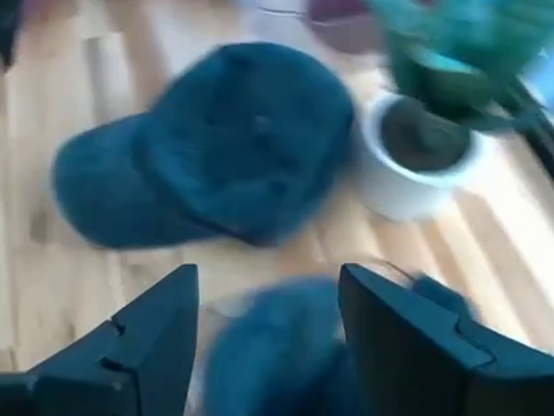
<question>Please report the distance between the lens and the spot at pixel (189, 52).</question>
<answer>0.46 meters</answer>
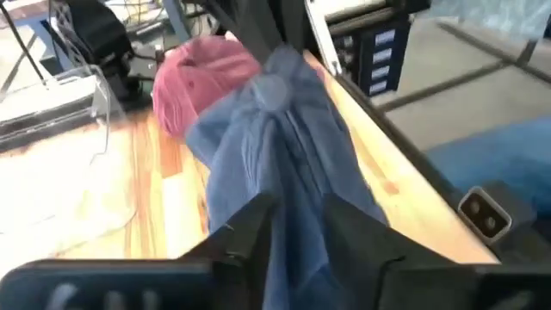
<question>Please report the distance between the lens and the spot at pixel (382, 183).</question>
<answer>0.34 meters</answer>
